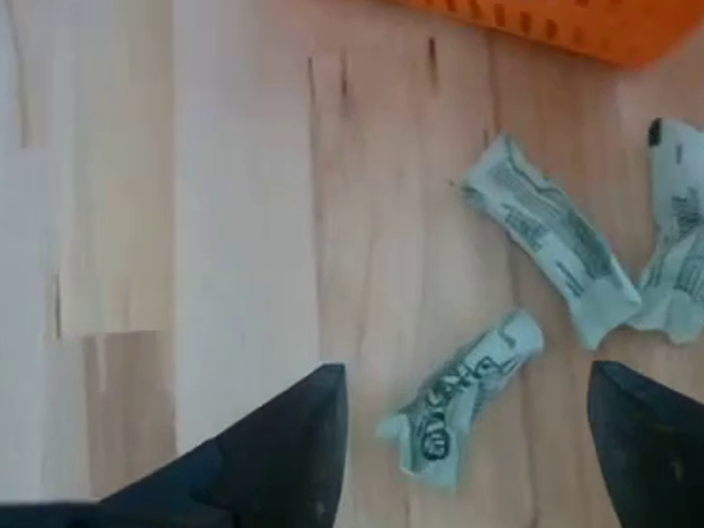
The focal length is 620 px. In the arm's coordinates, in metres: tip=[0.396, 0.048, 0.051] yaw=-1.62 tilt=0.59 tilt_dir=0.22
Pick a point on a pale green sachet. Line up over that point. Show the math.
Pale green sachet: at (427, 428)
Going straight down, the gripper lands at: (491, 398)
Error right in the image ~ -0.016 m
Error up in the image ~ -0.007 m
Image right, in the arm's axes = (cos(yaw), sin(yaw)) = (cos(-1.62), sin(-1.62)) = (-0.049, -0.999)
Image up, in the arm's axes = (-sin(yaw), cos(yaw)) = (0.999, -0.049)
Move = error right * image right + error up * image up = -0.016 * (-0.049, -0.999) + (-0.007) * (0.999, -0.049) = (-0.006, 0.016) m
New position = tip + move = (0.396, 0.048) + (-0.006, 0.016) = (0.390, 0.064) m
Distance to move = sqrt((-0.006)**2 + 0.016**2) = 0.017 m
Lined up before the move (within 0.02 m)? 0.017 < 0.02, so yes
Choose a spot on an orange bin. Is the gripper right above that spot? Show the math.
Orange bin: at (600, 2)
Going straight down, the gripper lands at: (491, 398)
Error right in the image ~ 0.029 m
Error up in the image ~ 0.083 m
Image right, in the arm's axes = (cos(yaw), sin(yaw)) = (cos(-1.62), sin(-1.62)) = (-0.049, -0.999)
Image up, in the arm's axes = (-sin(yaw), cos(yaw)) = (0.999, -0.049)
Move = error right * image right + error up * image up = 0.029 * (-0.049, -0.999) + 0.083 * (0.999, -0.049) = (0.081, -0.033) m
New position = tip + move = (0.396, 0.048) + (0.081, -0.033) = (0.477, 0.015) m
Distance to move = sqrt(0.081**2 + (-0.033)**2) = 0.087 m
Lined up (within 0.02 m)? 0.087 >= 0.02, so no
